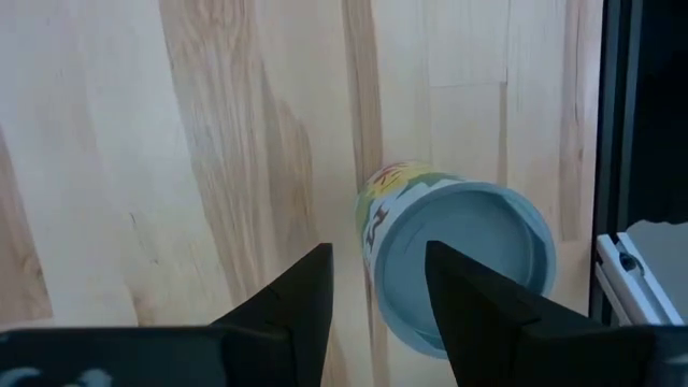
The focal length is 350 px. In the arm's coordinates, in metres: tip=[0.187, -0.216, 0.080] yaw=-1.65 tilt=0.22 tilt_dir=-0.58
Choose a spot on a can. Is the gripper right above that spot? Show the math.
Can: at (421, 205)
Where the gripper would land: (375, 250)
Offset right in the image ≈ 0.017 m
Offset up in the image ≈ 0.014 m
Image right, in the arm's axes = (cos(yaw), sin(yaw)) = (cos(-1.65), sin(-1.65)) = (-0.079, -0.997)
Image up, in the arm's axes = (-sin(yaw), cos(yaw)) = (0.997, -0.079)
Move = offset right × image right + offset up × image up = 0.017 × (-0.079, -0.997) + 0.014 × (0.997, -0.079) = (0.013, -0.018) m
Goal = tip + move = (0.187, -0.216) + (0.013, -0.018) = (0.200, -0.234) m
Distance to move = √(0.013² + (-0.018)²) = 0.022 m
Lined up (within 0.02 m)? 0.022 ≥ 0.02, so no
